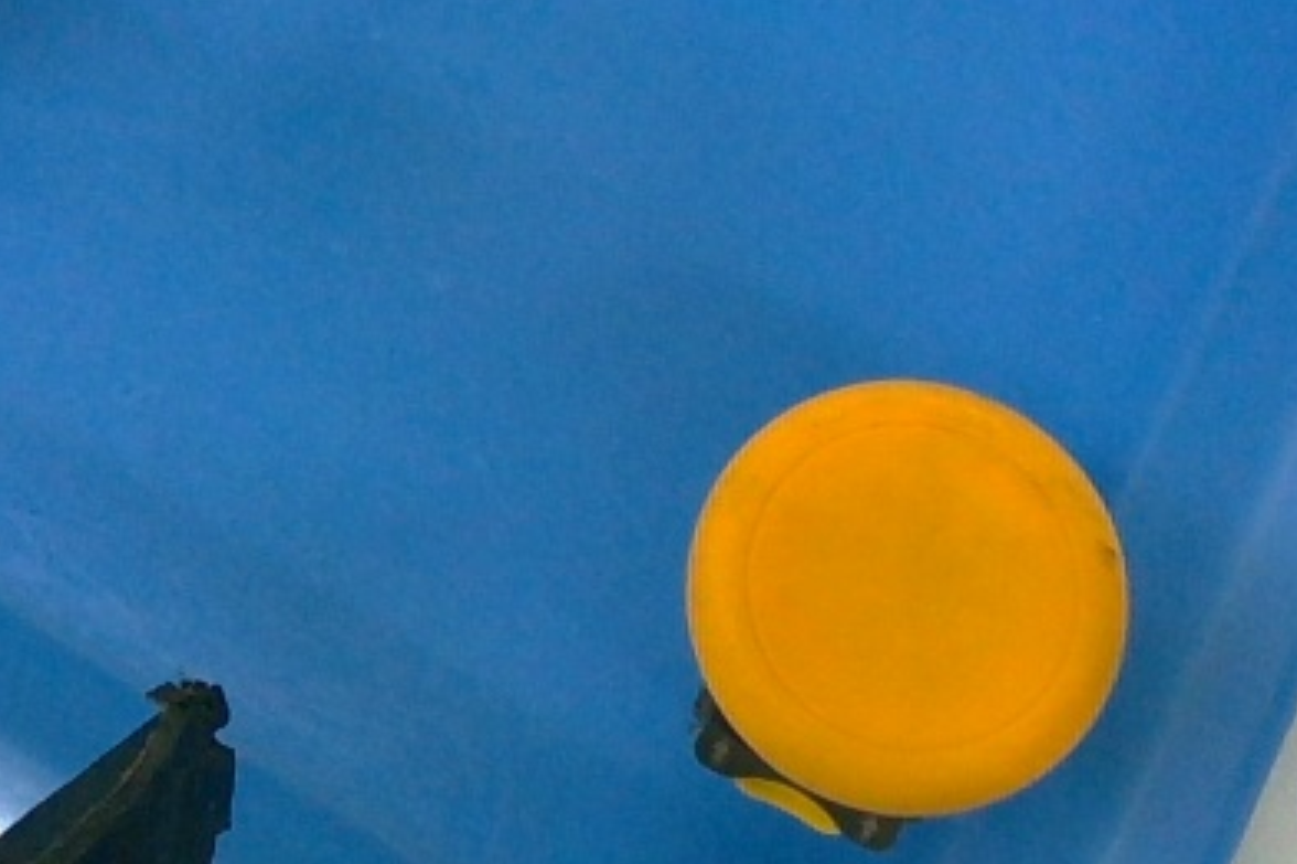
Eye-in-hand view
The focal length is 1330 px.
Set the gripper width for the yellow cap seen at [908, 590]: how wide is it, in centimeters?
The yellow cap seen at [908, 590]: about 3.9 cm.
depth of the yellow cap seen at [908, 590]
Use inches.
Somewhere near 4.5 in.
